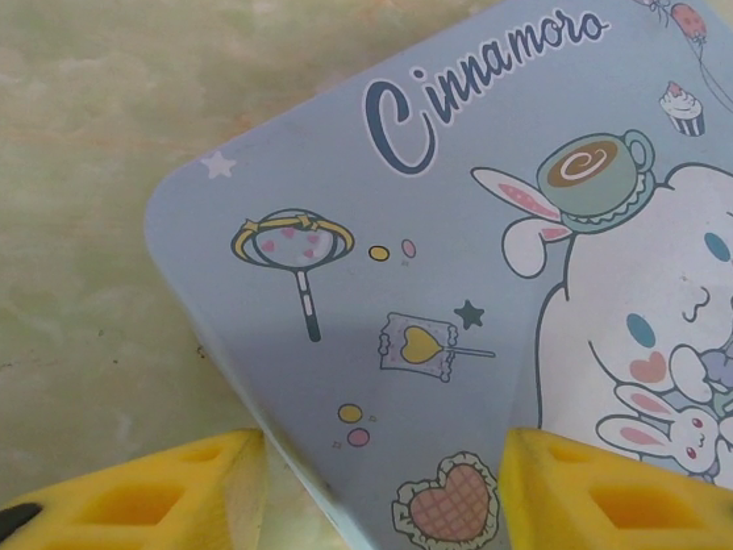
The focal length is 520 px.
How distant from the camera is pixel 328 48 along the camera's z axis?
208 mm

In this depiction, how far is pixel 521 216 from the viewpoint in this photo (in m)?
0.107

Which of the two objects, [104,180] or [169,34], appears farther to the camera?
[169,34]

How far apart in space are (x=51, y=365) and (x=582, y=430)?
141 millimetres

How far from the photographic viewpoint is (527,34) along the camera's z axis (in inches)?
4.92

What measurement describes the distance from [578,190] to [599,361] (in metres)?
0.038

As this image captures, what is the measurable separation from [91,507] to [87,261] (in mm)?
112

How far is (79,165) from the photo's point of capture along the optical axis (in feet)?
0.554

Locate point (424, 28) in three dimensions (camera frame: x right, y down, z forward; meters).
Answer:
(0.026, -0.109, 0.224)

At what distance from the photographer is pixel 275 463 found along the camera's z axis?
0.507 ft

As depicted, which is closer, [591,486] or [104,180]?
[591,486]

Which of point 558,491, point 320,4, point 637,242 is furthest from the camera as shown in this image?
point 320,4

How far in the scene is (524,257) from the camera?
104 millimetres

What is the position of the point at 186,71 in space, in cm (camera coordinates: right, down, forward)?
(-6.6, -7.5, 18.9)

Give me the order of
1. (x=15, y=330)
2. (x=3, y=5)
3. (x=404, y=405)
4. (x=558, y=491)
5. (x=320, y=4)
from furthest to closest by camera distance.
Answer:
(x=320, y=4)
(x=3, y=5)
(x=15, y=330)
(x=404, y=405)
(x=558, y=491)

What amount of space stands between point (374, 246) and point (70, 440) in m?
0.108

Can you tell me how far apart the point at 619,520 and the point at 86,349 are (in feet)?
0.468

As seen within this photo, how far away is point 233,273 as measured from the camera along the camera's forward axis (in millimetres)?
91

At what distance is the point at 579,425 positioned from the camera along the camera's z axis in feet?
0.317

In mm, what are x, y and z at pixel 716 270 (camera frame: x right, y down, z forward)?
(80, -1, 115)

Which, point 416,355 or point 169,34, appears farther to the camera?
point 169,34

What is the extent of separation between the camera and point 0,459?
13.9cm

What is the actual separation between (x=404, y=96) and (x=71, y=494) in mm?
93
